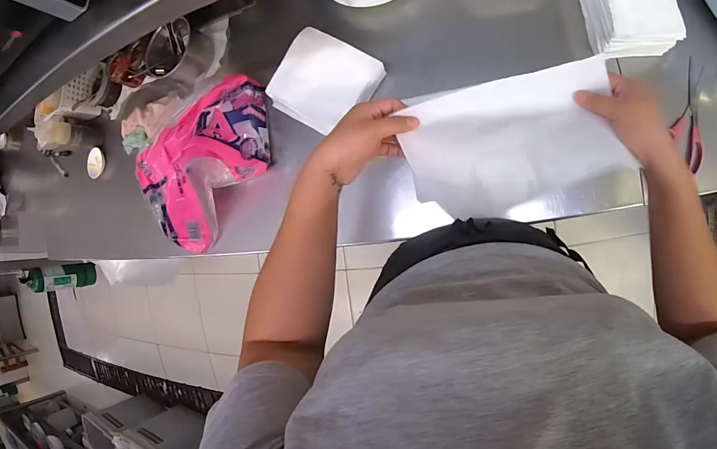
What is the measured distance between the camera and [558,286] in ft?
0.984

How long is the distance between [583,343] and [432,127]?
0.278 meters

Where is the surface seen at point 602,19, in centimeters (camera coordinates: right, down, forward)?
(33.3, -27.8, 39.0)

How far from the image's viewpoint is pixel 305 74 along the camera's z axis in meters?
0.544

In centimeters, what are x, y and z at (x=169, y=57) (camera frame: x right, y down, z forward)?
(-38.5, -31.5, 63.6)

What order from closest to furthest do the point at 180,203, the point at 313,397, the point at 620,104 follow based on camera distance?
the point at 313,397
the point at 620,104
the point at 180,203

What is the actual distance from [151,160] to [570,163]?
0.637 meters

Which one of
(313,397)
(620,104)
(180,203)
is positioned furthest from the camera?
(180,203)

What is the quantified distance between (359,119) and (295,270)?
18.3 centimetres

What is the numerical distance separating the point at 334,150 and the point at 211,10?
493mm

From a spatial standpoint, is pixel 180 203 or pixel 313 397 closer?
pixel 313 397

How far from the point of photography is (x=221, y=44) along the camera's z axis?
64.6 centimetres

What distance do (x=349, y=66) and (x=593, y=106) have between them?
34.2cm

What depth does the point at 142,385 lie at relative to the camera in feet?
6.456

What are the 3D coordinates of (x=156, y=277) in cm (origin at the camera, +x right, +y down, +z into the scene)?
(-76.1, 21.4, 128.6)

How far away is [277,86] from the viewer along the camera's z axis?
56.3 centimetres

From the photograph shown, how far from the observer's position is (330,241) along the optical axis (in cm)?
42.8

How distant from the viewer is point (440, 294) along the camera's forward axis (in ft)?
1.069

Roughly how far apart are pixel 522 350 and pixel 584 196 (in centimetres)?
38.1

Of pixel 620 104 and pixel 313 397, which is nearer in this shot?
pixel 313 397

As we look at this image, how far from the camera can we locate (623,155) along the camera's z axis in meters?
0.303

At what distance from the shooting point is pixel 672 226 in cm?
27.6
